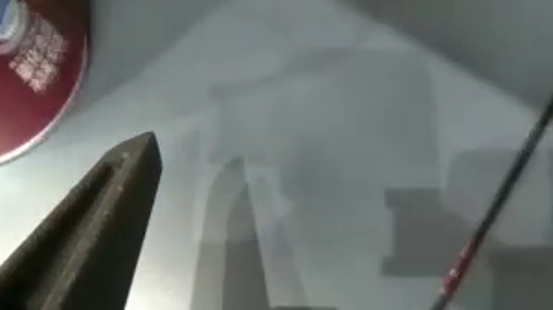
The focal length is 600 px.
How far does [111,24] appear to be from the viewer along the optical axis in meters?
0.209

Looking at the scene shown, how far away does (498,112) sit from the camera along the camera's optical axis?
184 millimetres

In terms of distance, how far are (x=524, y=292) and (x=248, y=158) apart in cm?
9.2

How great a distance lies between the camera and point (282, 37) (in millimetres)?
201

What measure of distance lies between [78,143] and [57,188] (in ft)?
0.049

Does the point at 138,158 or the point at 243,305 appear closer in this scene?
the point at 138,158

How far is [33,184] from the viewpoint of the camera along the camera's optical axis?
0.191 m

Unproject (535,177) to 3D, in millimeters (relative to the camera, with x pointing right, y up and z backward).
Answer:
(79, -7, -175)

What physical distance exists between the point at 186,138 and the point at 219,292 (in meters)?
0.050

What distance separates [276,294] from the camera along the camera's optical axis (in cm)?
17.2

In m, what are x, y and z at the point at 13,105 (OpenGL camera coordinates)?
(-0.066, 0.013, -0.164)

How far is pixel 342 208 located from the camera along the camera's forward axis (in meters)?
0.180

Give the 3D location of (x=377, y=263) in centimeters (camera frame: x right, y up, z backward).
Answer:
(3.0, -3.2, -17.4)

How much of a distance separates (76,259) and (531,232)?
0.134 m

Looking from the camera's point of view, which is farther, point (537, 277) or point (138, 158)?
point (537, 277)

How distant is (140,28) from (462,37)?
0.350 feet

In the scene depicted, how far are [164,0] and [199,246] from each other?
0.282ft

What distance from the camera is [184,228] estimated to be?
0.182 m

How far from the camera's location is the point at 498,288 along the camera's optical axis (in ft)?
0.554

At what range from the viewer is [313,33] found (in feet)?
0.658
